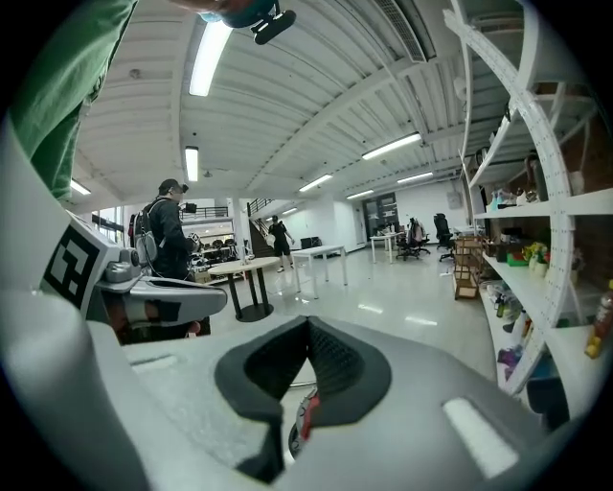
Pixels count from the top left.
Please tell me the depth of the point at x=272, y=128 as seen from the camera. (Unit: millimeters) I'd estimate 2013 millimeters.
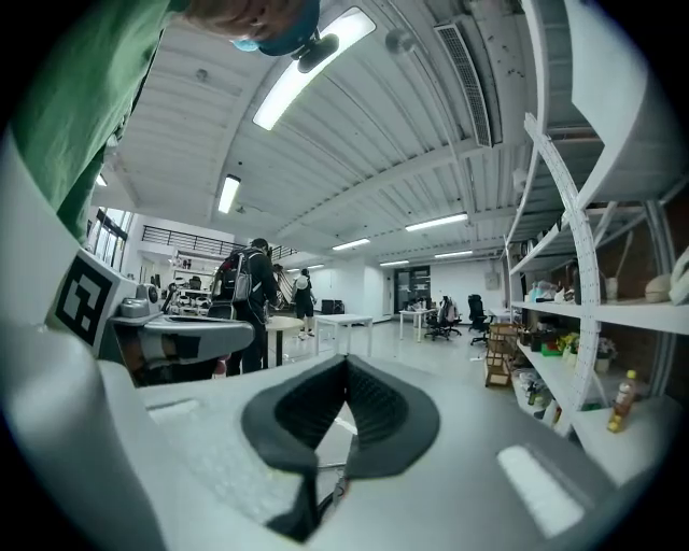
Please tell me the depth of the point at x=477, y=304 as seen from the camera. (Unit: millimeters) I'd estimate 3448 millimeters.
